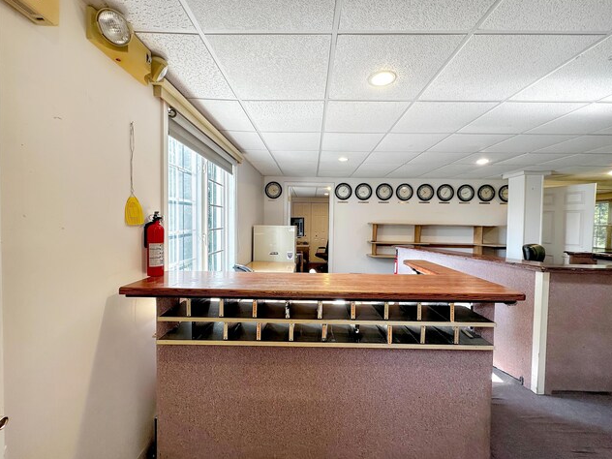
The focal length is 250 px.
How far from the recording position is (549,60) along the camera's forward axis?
4.19 ft

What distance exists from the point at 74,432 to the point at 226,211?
7.52 feet

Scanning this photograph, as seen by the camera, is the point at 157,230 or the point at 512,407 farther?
the point at 512,407

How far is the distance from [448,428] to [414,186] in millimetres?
4238

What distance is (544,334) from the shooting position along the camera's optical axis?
193 cm

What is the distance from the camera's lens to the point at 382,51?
4.04ft

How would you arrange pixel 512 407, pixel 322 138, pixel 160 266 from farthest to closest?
pixel 322 138
pixel 512 407
pixel 160 266

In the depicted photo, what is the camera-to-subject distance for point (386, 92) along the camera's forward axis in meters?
1.62

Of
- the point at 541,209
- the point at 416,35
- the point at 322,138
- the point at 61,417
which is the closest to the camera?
the point at 61,417

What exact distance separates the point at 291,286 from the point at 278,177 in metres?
3.84

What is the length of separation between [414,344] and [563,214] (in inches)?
181

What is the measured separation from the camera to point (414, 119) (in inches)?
80.2

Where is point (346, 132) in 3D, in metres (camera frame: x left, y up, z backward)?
(-0.38, 0.92, -2.35)

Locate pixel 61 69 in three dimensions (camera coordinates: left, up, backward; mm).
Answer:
(890, 585, -910)

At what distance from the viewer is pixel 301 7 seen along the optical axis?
1006mm

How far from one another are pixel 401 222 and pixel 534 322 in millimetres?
2901

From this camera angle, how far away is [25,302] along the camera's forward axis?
2.66 ft

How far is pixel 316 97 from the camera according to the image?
169 centimetres

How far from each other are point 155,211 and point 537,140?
3.51 metres

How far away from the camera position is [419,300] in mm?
1060

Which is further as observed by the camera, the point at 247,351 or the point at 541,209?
the point at 541,209

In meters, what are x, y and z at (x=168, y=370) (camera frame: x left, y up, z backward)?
(0.66, -0.68, -1.21)

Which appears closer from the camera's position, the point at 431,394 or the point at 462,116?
the point at 431,394
